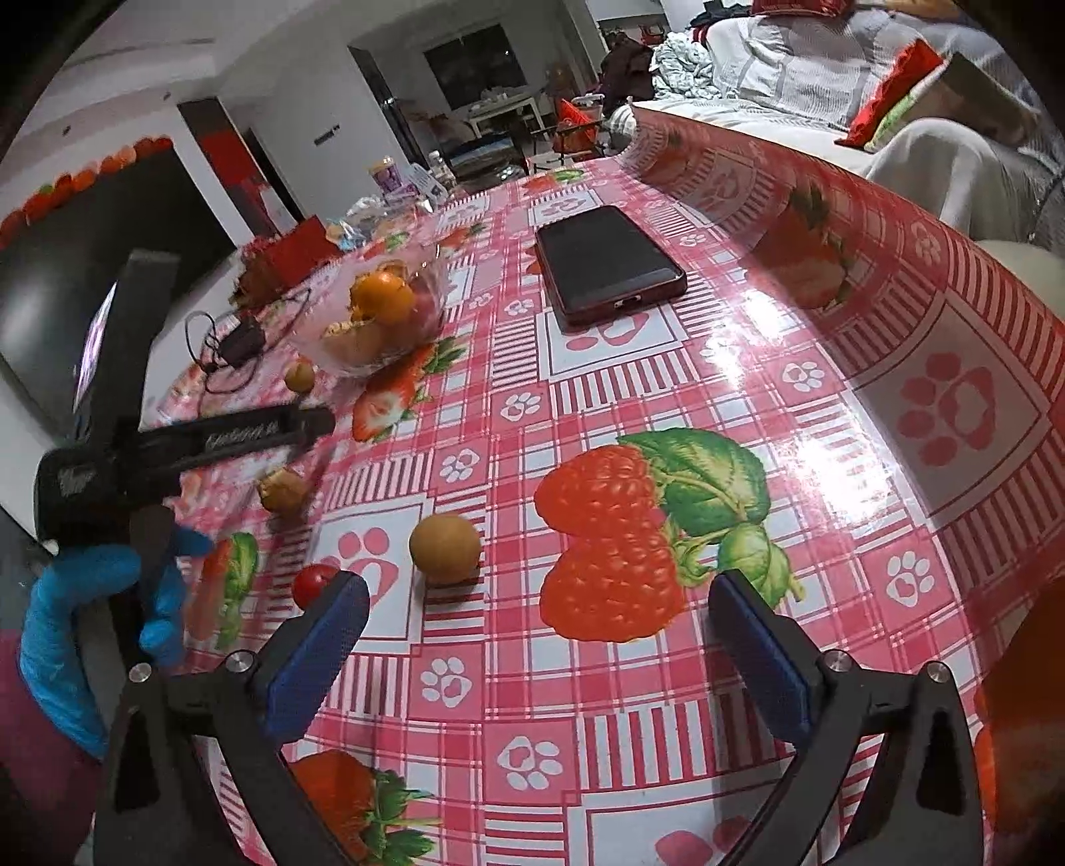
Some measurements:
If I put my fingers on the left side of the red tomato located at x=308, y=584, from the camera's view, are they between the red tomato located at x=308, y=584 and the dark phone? No.
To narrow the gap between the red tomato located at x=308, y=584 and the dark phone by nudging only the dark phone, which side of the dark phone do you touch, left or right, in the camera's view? Right.
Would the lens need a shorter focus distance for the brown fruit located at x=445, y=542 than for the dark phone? Yes.
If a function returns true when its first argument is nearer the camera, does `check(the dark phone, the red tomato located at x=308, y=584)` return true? No.
